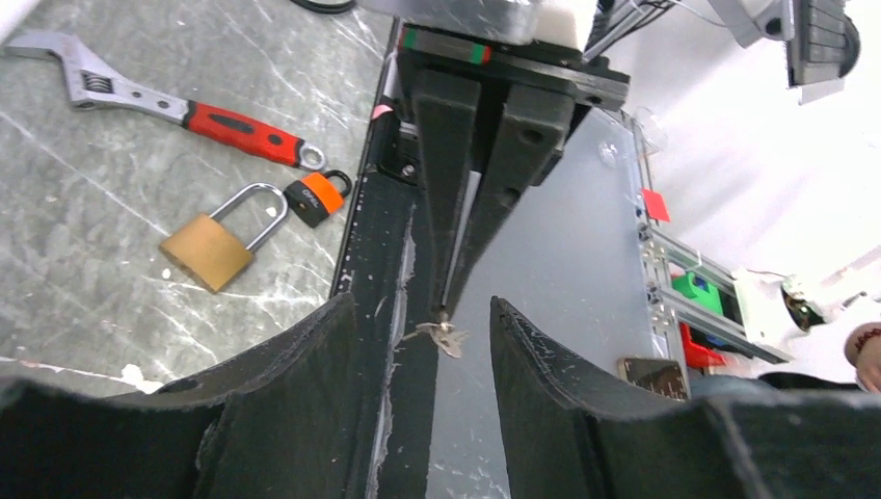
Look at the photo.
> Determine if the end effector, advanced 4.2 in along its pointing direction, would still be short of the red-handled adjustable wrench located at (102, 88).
Yes
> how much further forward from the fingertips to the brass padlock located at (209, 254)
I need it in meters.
0.145 m
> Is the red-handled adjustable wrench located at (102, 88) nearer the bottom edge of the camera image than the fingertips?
No
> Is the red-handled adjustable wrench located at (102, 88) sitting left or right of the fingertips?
Left
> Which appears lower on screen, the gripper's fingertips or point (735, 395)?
Point (735, 395)
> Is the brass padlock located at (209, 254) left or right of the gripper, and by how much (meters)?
0.182 m left
